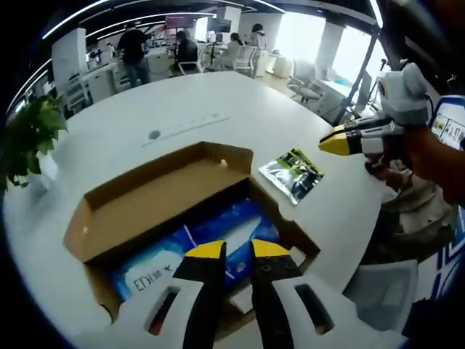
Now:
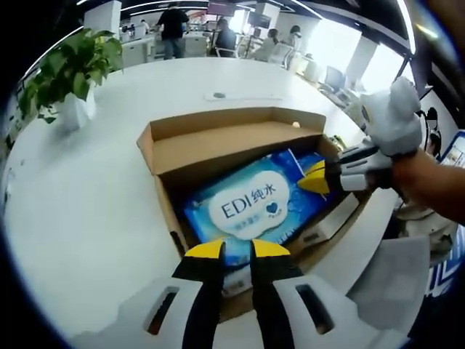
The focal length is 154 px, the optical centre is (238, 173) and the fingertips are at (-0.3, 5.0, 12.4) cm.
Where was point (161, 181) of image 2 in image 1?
[89, 266]
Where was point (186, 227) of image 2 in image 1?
[116, 296]
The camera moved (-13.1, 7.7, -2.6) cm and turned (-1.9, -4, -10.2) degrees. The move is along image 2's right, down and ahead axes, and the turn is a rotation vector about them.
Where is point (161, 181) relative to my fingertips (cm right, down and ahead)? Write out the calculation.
In image 1: (89, 266)
Lens distortion: too large to triangulate
Depth ≈ 15.0 cm
Right of the camera ≈ -8.2 cm
Down from the camera ≈ 0.9 cm
Offset = (right, down, depth) − fingertips = (-8.2, 0.9, 15.0) − (-0.3, 5.0, 12.4) = (-7.9, -4.1, 2.6) cm
Between the fingers? no
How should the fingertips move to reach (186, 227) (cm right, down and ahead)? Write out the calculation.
In image 1: (116, 296)
Lens distortion: too large to triangulate
Depth ≈ 19.0 cm
Right of the camera ≈ -7.0 cm
Down from the camera ≈ 7.4 cm
Offset = (right, down, depth) − fingertips = (-7.0, 7.4, 19.0) − (-0.3, 5.0, 12.4) = (-6.7, 2.4, 6.6) cm
Between the fingers? no
